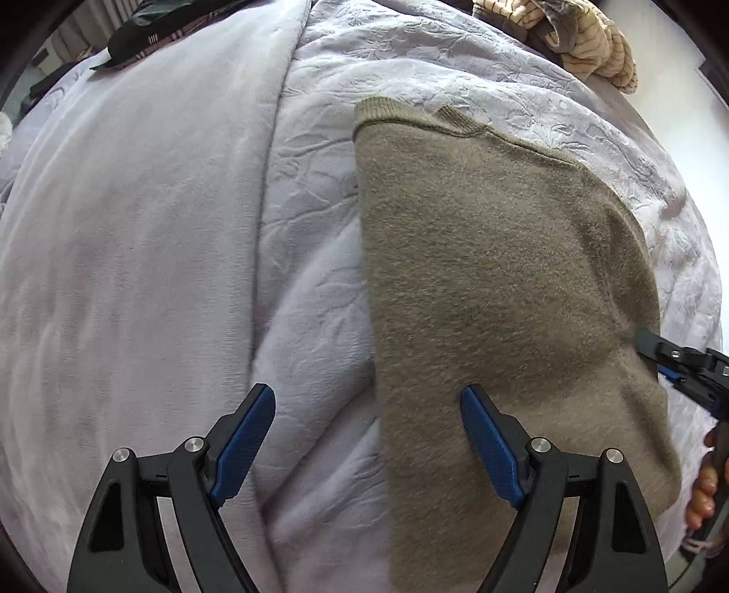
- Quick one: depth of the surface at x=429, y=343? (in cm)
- 12.1 cm
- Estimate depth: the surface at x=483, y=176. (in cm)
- 14.5 cm
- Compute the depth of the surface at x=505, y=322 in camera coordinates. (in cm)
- 12.4 cm
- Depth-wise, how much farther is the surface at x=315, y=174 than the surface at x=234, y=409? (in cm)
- 3.4 cm
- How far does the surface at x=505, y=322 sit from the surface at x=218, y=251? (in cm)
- 16.1 cm
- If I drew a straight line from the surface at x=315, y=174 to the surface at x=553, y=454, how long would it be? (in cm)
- 18.8 cm
